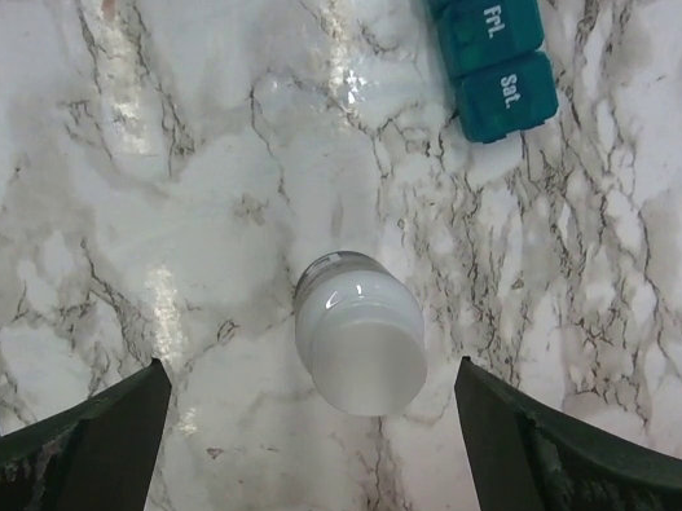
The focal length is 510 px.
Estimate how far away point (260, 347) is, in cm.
26.0
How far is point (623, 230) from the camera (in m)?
0.260
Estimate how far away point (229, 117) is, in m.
0.232
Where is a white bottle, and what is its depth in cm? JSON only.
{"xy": [360, 330], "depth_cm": 16.2}
